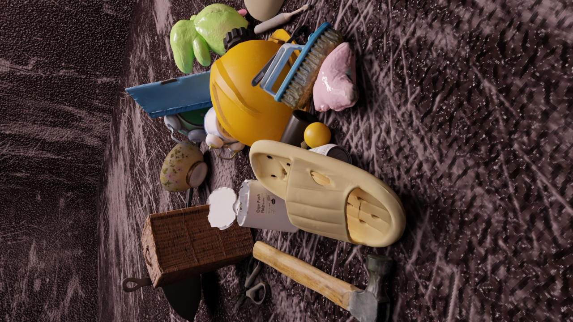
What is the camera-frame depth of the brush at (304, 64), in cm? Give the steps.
Edges: (329, 23), (276, 101)
Real span parallel to the image plane: about 14.3 cm
Span in pixels = sqrt((329 - 276)^2 + (101 - 23)^2) = 94 px
Focal length: about 410 px
Depth = focal length * real span / span in pixels = 410 * 14.3 / 94 = 62.4 cm
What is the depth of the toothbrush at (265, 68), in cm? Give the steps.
Edges: (305, 25), (251, 85)
Real span parallel to the image plane: about 13.1 cm
Span in pixels = sqrt((305 - 251)^2 + (85 - 25)^2) = 81 px
Depth = focal length * real span / span in pixels = 410 * 13.1 / 81 = 66.3 cm
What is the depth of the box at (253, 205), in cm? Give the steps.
Edges: (210, 224), (298, 228)
Real span parallel to the image plane: about 14.3 cm
Span in pixels = sqrt((298 - 210)^2 + (228 - 224)^2) = 88 px
Depth = focal length * real span / span in pixels = 410 * 14.3 / 88 = 66.6 cm
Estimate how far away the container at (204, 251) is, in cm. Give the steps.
Edges: (145, 262), (250, 229)
Real span parallel to the image plane: about 21.5 cm
Span in pixels = sqrt((250 - 145)^2 + (262 - 229)^2) = 110 px
Depth = focal length * real span / span in pixels = 410 * 21.5 / 110 = 80.1 cm
